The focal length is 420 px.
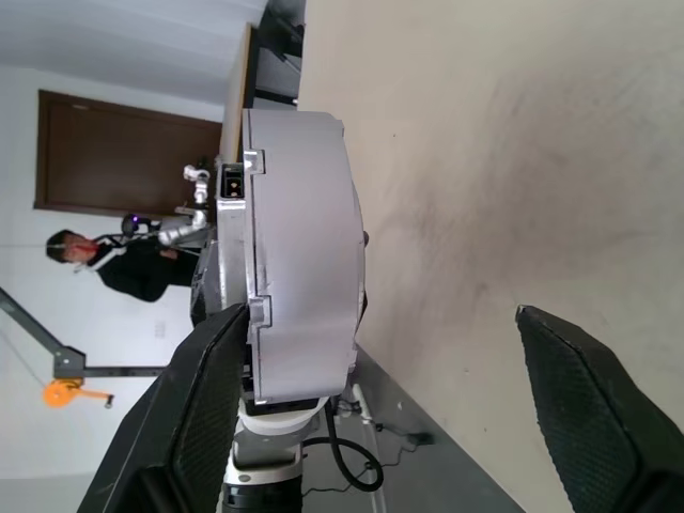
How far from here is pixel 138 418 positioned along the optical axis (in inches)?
2.64

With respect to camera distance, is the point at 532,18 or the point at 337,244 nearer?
the point at 337,244

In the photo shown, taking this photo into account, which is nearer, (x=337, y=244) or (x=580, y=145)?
(x=337, y=244)

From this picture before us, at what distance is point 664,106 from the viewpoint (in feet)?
0.467

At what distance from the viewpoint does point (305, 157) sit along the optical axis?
0.354 ft

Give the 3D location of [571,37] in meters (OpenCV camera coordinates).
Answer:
(0.099, -0.093, 0.178)

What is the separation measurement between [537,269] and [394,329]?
135 millimetres

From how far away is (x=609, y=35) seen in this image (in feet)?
0.533

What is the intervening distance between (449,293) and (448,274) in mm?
11

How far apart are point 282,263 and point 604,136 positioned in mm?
140

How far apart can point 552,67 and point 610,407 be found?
169mm

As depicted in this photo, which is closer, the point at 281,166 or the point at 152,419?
the point at 152,419

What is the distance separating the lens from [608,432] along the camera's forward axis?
68 millimetres

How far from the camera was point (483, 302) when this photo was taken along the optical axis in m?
0.218

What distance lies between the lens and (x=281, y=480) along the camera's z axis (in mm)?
278

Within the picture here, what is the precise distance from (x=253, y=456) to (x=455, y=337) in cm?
15.0

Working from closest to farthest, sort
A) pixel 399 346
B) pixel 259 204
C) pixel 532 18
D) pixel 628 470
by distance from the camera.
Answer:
pixel 628 470
pixel 259 204
pixel 532 18
pixel 399 346

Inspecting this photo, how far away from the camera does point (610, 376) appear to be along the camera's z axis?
7.4 centimetres

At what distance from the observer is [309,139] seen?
112mm

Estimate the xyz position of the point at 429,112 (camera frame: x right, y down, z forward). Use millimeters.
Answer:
(58, -94, 276)

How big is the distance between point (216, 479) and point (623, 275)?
150mm

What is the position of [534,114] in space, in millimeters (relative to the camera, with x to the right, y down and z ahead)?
(90, -65, 194)

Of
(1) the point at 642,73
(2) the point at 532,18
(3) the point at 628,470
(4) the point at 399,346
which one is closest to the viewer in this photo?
(3) the point at 628,470
